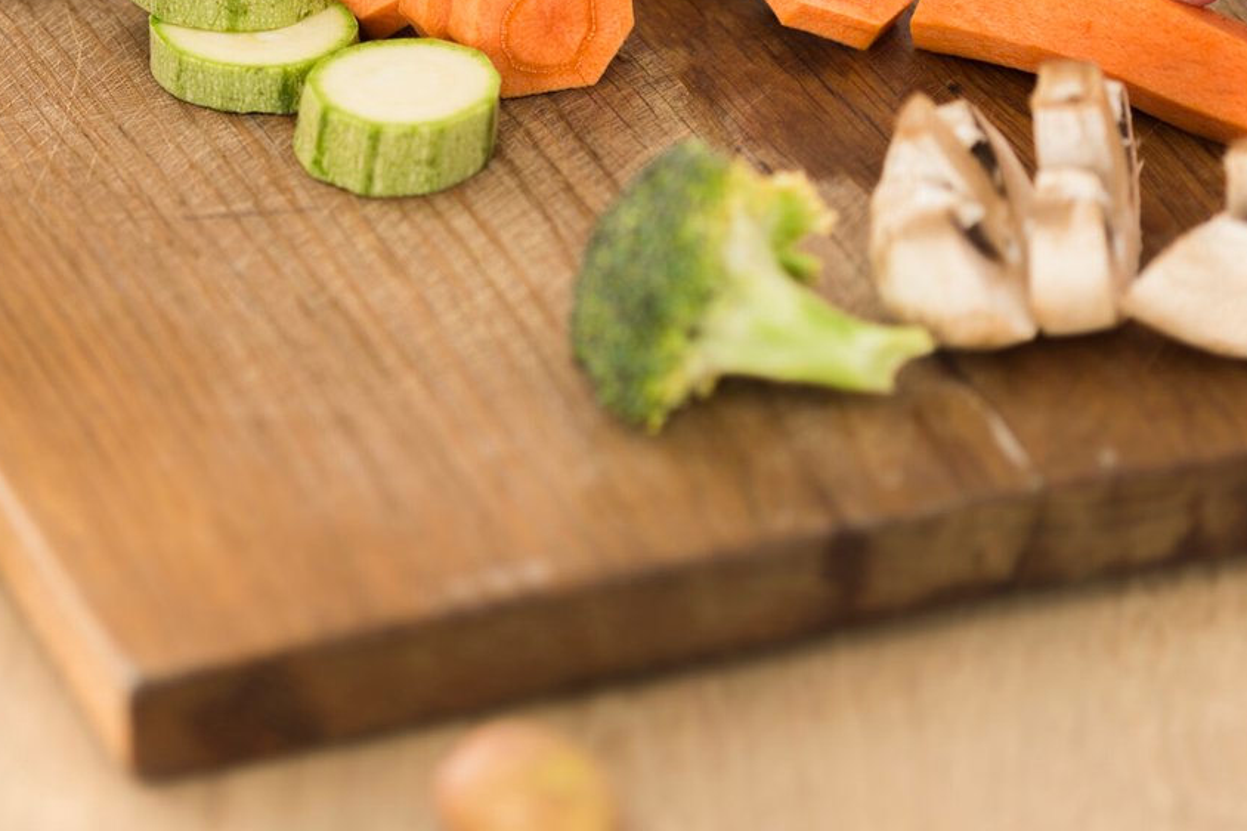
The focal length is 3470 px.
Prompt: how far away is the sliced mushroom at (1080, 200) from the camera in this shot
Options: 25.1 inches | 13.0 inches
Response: 25.1 inches

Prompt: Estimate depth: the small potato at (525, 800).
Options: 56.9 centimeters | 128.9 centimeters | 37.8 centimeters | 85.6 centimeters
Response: 56.9 centimeters

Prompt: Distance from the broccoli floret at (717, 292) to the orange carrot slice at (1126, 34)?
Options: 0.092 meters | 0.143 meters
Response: 0.143 meters

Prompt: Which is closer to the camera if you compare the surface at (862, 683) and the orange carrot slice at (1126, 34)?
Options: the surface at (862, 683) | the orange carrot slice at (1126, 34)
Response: the surface at (862, 683)

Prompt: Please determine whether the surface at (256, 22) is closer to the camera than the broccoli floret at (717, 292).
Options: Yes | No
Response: No

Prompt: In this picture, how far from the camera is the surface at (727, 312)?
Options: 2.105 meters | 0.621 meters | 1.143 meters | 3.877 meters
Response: 0.621 meters

